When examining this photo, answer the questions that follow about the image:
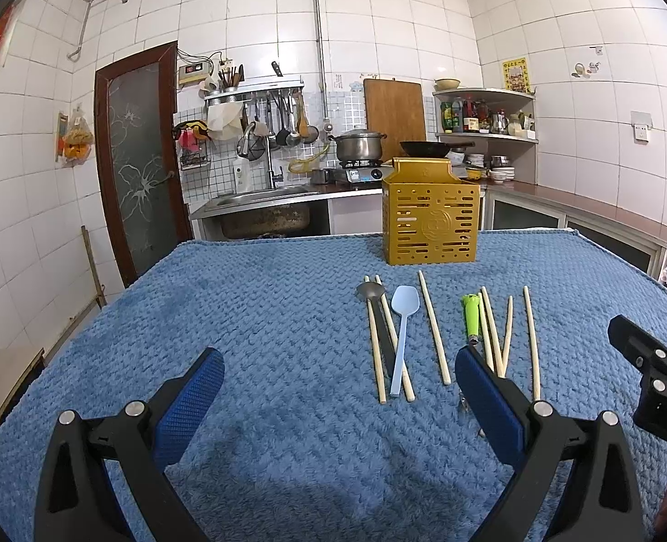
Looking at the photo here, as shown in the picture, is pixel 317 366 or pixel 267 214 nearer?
pixel 317 366

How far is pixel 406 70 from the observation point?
1.558 meters

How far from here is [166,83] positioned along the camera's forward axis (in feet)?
4.063

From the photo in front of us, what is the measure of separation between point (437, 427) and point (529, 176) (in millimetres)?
2052

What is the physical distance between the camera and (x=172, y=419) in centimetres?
6.5

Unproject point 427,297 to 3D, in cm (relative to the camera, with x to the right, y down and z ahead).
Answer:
(11.4, 3.2, 32.8)

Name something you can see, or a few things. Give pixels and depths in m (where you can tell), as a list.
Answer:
- sink (265, 195)
- pale blue plastic spoon (400, 336): 0.261 m
- dark-handled metal spoon (370, 291): 0.350 m
- yellow perforated utensil holder (431, 221): 0.411 m

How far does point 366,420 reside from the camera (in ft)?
0.605

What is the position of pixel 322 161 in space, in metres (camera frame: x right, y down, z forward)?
(-0.071, -0.680, 1.659)

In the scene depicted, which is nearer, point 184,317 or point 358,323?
point 358,323

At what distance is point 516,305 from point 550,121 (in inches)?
71.51

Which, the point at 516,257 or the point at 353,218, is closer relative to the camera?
the point at 516,257

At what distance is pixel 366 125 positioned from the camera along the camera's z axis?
5.434ft

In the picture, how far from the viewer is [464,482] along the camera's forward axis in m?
0.124

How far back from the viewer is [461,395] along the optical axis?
0.192 metres

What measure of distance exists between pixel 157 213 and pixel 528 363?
1.962 metres

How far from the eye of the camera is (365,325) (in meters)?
0.297

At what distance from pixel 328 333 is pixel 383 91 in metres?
1.823
